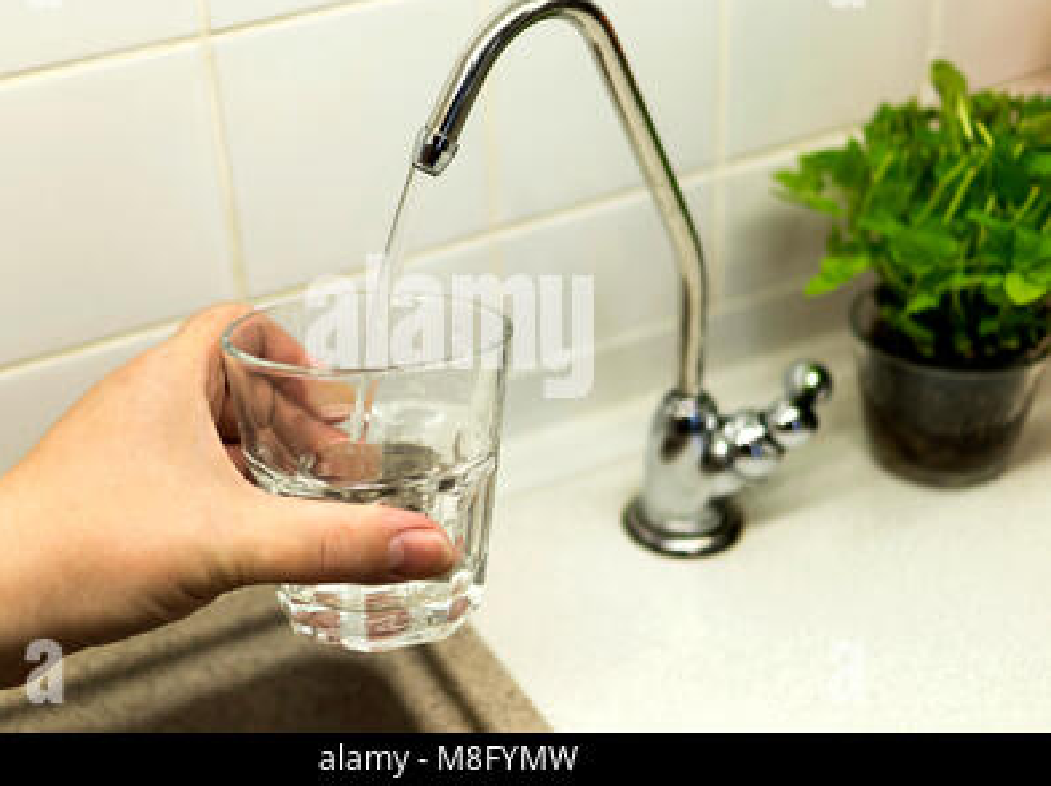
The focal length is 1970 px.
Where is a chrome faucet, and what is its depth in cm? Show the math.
Location: (685, 413)
Opposite edges: (514, 6), (739, 530)
Apparent span = sqrt((739 - 514)^2 + (530 - 6)^2) = 570 px
True span: about 22.4 cm
Depth = focal length * true span / apparent span = 1970 * 22.4 / 570 = 77.4 cm
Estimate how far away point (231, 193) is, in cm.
73.6
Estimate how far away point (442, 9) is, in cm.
74.4
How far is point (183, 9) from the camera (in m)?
0.702
